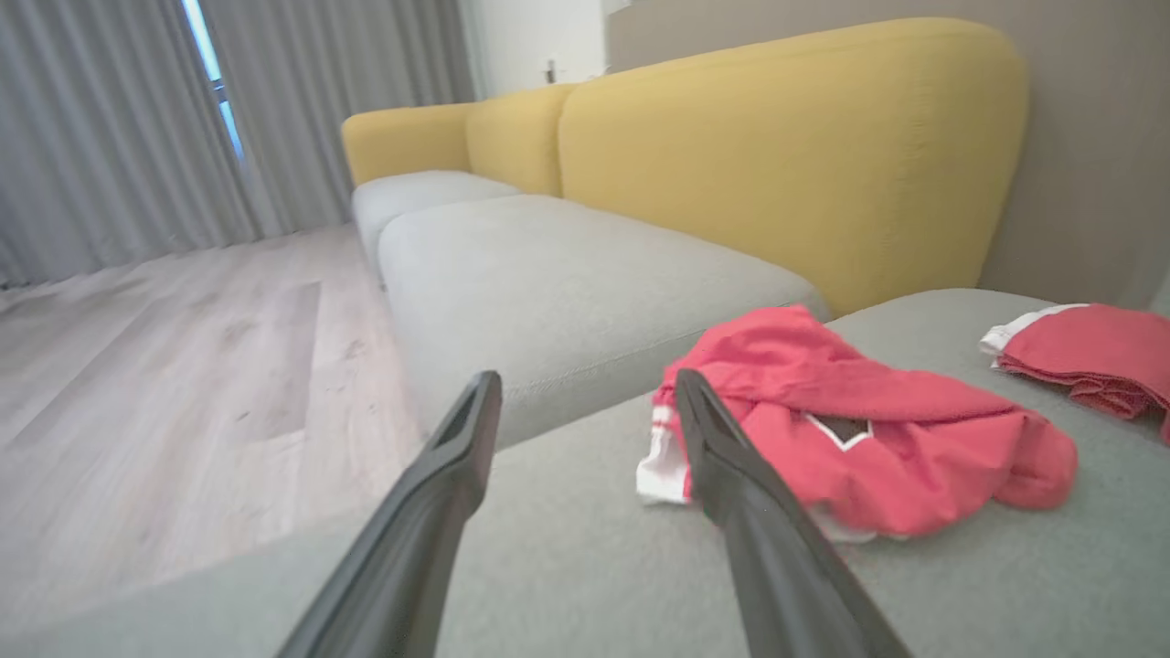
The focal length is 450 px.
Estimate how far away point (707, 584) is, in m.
0.212
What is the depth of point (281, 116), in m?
2.660
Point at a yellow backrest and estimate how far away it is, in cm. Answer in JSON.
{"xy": [814, 147], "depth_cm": 66.0}
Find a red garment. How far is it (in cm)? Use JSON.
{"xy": [956, 449], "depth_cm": 20.8}
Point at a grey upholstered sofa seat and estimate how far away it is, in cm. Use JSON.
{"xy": [554, 293], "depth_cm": 60.6}
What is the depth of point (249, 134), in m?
2.620
